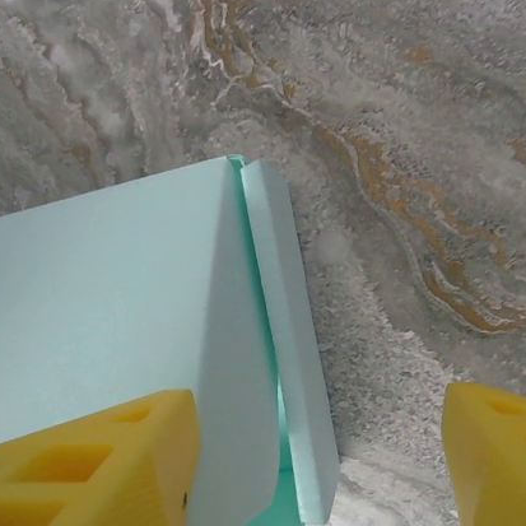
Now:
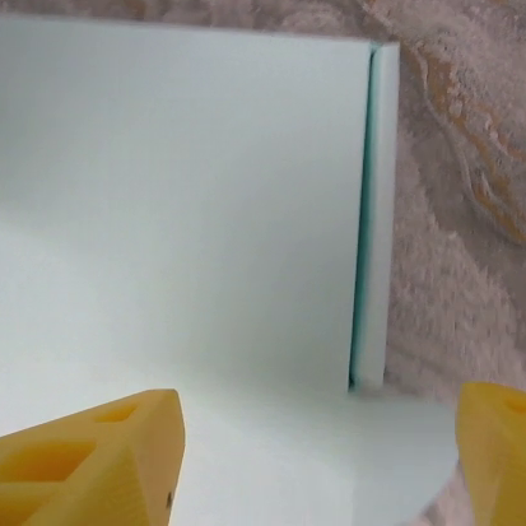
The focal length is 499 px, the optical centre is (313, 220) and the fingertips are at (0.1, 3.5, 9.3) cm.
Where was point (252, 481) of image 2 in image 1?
out of view
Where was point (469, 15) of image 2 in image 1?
[394, 85]
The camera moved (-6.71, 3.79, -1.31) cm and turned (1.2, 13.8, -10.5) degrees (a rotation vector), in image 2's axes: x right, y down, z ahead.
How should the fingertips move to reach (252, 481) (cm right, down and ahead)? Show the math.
Match in image 1: out of view, so can't triangulate
Estimated depth ≈ 12.7 cm
Right of the camera = (x - centre x) · depth / focal length = (252 - 313) · 12.7 / 499 = -1.6 cm
Down from the camera = (y - centre y) · depth / focal length = (481 - 220) · 12.7 / 499 = 6.6 cm
From the fingertips = (right, down, depth) - fingertips = (-1.6, 6.6, 12.7) - (0.1, 3.5, 9.3) = (-1.7, 3.1, 3.4) cm
Is that point where the fingertips would close? no
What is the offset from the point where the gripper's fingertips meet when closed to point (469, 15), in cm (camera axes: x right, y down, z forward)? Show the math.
Match in image 1: (394, 85)
Lens distortion: small
Without the rotation = (394, 85) rotated by (-1.2, -13.8, 10.5) degrees = (295, 104)
Shift in x = 295 - 469 = -174 px
Pixels from centre = 295 - 313 = -18 px
Depth = (focal length · move right - pixels from centre · move ahead) / shift = (499 · (-6.71) - (-18) · (-1.31)) / (-174) = (-3348.29 - 23.58) / (-174) = -3371.87 / (-174) = 19.4 cm
Right of the camera = (x - centre x) · depth / focal length = (469 - 313) · 19.4 / 499 = 6.1 cm
Down from the camera = (y - centre y) · depth / focal length = (15 - 220) · 19.4 / 499 = -8.0 cm
From the fingertips = (right, down, depth) - fingertips = (6.1, -8.0, 19.4) - (0.1, 3.5, 9.3) = (6.0, -11.5, 10.1) cm
Is that point where the fingertips would close? no
